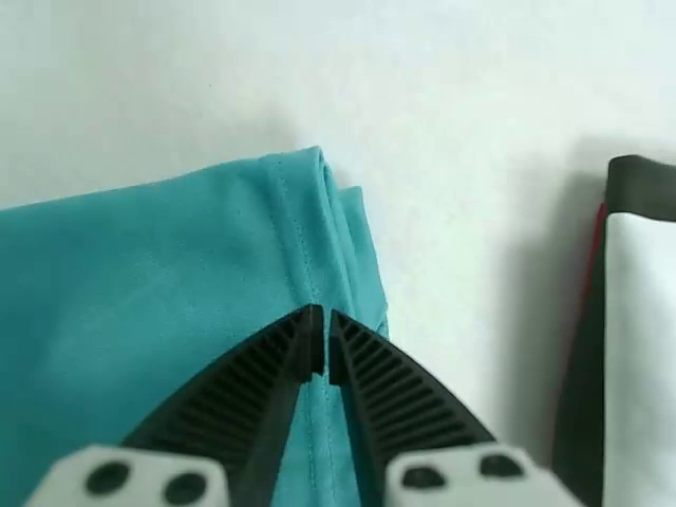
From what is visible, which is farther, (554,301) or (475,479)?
(554,301)

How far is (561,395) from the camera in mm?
174

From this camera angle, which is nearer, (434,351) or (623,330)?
(623,330)

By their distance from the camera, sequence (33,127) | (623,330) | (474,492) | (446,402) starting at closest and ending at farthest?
(474,492) < (446,402) < (623,330) < (33,127)

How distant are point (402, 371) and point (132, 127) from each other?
0.463 ft

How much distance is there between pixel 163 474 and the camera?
0.235ft

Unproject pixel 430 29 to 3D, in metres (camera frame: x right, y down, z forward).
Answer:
(0.031, -0.084, 0.179)

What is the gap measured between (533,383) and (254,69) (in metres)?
0.162

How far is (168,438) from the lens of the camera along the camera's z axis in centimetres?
8.5

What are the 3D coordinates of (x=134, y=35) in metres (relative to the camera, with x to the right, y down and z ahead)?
(-0.080, -0.082, 0.178)

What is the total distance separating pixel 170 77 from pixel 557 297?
0.170 m

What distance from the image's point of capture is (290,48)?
17.9 cm

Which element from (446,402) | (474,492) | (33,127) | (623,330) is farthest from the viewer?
(33,127)

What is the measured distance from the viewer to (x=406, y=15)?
0.178 m

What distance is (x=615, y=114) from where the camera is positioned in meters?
0.181

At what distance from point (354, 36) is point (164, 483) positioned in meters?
0.161

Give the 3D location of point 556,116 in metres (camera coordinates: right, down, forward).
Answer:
(0.079, -0.052, 0.181)

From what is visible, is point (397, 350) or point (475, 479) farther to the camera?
point (397, 350)

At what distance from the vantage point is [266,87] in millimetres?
180

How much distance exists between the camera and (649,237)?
0.472ft

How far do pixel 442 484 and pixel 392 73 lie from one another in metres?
0.148

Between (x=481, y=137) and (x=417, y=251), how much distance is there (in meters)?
0.049

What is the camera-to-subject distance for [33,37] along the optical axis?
7.01 inches
